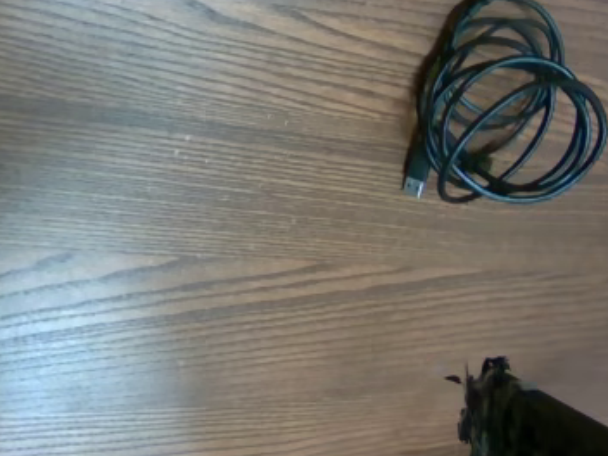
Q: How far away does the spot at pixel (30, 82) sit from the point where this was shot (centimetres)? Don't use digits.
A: Twenty-eight centimetres.
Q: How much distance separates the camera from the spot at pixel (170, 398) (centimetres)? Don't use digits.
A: Forty centimetres.
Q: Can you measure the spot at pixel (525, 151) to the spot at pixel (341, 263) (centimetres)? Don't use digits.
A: Fifteen centimetres.
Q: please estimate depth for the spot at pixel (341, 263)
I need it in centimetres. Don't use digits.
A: Forty-two centimetres.
